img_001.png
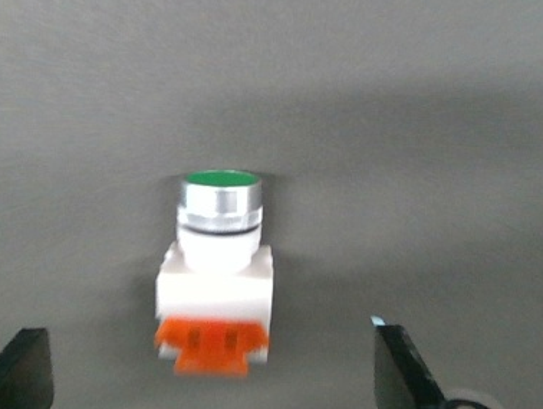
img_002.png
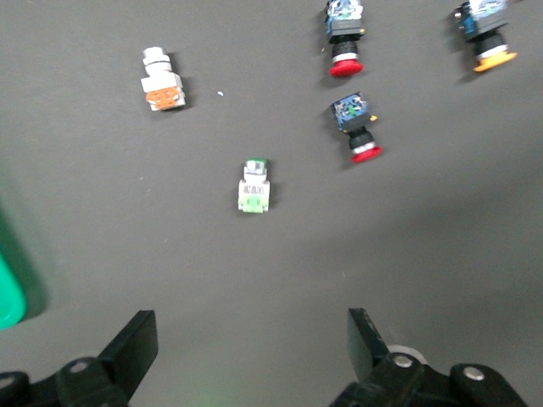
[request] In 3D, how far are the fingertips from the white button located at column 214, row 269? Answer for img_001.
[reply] Roughly 0.031 metres.
